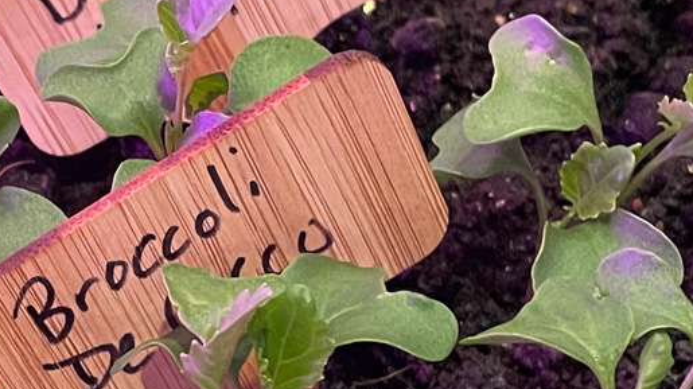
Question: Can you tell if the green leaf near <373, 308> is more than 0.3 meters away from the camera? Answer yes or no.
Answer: No.

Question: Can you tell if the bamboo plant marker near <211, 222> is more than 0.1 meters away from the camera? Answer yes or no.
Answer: Yes.

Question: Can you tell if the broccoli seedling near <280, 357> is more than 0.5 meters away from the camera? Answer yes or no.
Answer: No.

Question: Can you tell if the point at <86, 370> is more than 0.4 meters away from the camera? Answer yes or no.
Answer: No.

